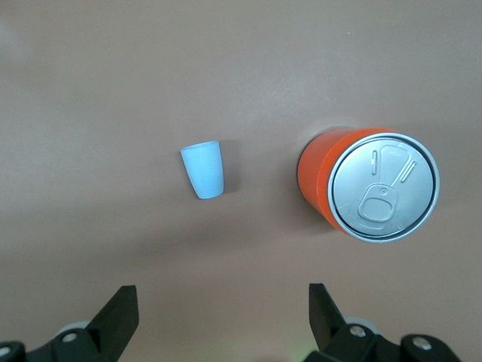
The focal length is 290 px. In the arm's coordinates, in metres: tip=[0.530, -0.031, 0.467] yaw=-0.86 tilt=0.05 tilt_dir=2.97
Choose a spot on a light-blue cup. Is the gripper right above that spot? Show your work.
Light-blue cup: pixel (201, 157)
Where the gripper would land: (244, 177)
Error right in the picture ~ -0.079 m
Error up in the picture ~ 0.047 m
Picture right, in the arm's axes = (cos(yaw), sin(yaw)) = (cos(-0.86), sin(-0.86)) = (0.652, -0.758)
Picture up, in the arm's axes = (-sin(yaw), cos(yaw)) = (0.758, 0.652)
Move = error right * picture right + error up * picture up = -0.079 * (0.652, -0.758) + 0.047 * (0.758, 0.652) = (-0.016, 0.091) m
Goal = tip + move = (0.530, -0.031) + (-0.016, 0.091) = (0.514, 0.060) m
Length of the move = sqrt((-0.016)**2 + 0.091**2) = 0.092 m
Lined up (within 0.02 m)? 0.092 >= 0.02, so no
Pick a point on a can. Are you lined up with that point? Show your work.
Can: pixel (370, 180)
Where the gripper would land: (244, 177)
Error right in the picture ~ 0.190 m
Error up in the picture ~ 0.020 m
Picture right, in the arm's axes = (cos(yaw), sin(yaw)) = (cos(-0.86), sin(-0.86)) = (0.652, -0.758)
Picture up, in the arm's axes = (-sin(yaw), cos(yaw)) = (0.758, 0.652)
Move = error right * picture right + error up * picture up = 0.190 * (0.652, -0.758) + 0.020 * (0.758, 0.652) = (0.139, -0.131) m
Goal = tip + move = (0.530, -0.031) + (0.139, -0.131) = (0.669, -0.162) m
Length of the move = sqrt(0.139**2 + (-0.131)**2) = 0.191 m
Lined up (within 0.02 m)? 0.191 >= 0.02, so no
